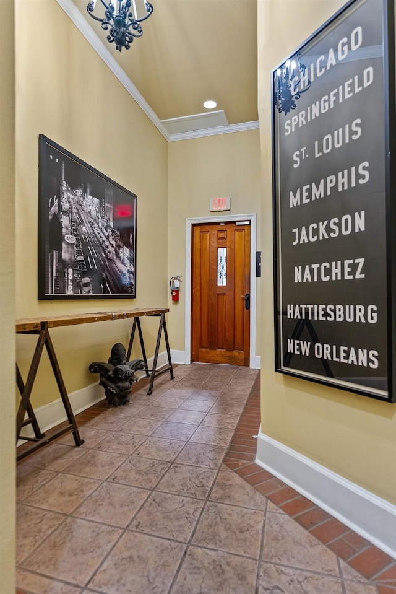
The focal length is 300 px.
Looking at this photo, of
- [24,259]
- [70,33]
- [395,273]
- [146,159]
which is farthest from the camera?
[146,159]

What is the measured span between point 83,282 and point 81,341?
1.78ft

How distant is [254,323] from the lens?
14.6ft

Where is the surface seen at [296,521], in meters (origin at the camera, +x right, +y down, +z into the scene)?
(0.45, 1.03, 1.40)

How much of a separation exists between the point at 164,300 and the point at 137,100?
2.64 metres

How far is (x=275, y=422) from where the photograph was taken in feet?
5.95

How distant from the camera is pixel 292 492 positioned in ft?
5.26

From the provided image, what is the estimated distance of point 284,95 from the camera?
175cm

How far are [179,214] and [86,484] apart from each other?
152 inches

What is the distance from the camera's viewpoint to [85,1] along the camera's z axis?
252cm

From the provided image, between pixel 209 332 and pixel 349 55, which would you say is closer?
pixel 349 55

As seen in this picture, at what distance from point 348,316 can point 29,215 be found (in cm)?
218

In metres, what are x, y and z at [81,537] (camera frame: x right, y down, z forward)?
(-0.50, 1.03, 1.31)

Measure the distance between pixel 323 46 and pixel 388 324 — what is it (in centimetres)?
140

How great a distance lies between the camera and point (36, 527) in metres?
1.38

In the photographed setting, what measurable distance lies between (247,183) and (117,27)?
8.34 feet

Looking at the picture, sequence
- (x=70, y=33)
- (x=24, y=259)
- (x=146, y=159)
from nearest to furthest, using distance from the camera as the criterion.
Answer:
1. (x=24, y=259)
2. (x=70, y=33)
3. (x=146, y=159)

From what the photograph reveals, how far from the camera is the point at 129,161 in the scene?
360 centimetres

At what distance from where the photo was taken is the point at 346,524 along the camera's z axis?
137 cm

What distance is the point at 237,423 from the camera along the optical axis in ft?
8.22

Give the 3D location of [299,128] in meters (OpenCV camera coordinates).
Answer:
(0.56, -0.92, 1.66)

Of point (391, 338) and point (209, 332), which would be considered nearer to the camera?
point (391, 338)
